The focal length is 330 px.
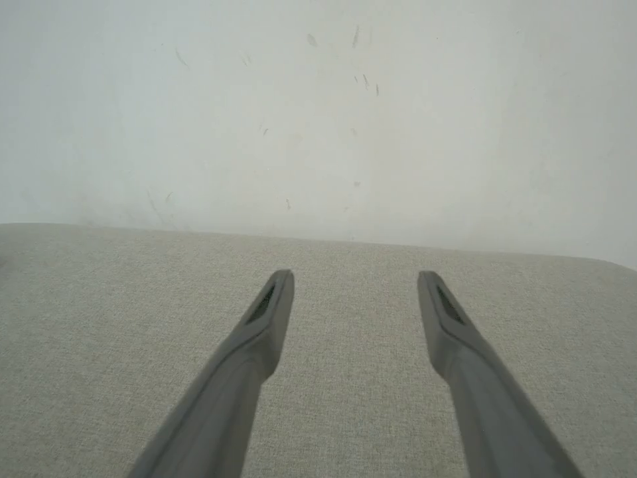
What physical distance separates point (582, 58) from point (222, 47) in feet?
1.702

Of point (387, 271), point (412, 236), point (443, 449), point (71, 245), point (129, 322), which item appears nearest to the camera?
point (443, 449)

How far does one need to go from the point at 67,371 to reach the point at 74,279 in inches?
5.79

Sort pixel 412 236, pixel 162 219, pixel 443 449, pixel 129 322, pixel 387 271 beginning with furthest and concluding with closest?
1. pixel 162 219
2. pixel 412 236
3. pixel 387 271
4. pixel 129 322
5. pixel 443 449

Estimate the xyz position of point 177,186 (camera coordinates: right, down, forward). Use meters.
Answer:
(-0.259, -0.098, 0.637)

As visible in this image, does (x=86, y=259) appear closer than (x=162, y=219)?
Yes

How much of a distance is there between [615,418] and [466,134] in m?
0.407

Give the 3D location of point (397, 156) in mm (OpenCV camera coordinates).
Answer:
(129, -137, 531)

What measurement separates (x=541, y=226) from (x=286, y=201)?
1.522ft

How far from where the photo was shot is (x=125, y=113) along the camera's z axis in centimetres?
58.1

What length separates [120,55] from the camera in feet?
1.743

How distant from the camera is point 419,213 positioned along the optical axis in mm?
575

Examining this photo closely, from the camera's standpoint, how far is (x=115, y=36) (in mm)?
518

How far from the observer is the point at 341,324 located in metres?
0.314

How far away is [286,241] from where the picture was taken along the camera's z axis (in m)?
0.481

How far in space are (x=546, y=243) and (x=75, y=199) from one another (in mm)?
914

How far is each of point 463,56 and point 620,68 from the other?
0.740ft

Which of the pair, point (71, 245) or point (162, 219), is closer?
point (71, 245)

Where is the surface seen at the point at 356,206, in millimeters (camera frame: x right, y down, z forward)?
(69, -59, 590)

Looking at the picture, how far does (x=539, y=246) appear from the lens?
1.848 feet

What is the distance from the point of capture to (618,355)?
0.275 metres

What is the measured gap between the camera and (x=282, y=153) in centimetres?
56.7

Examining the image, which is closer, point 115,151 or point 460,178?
point 460,178
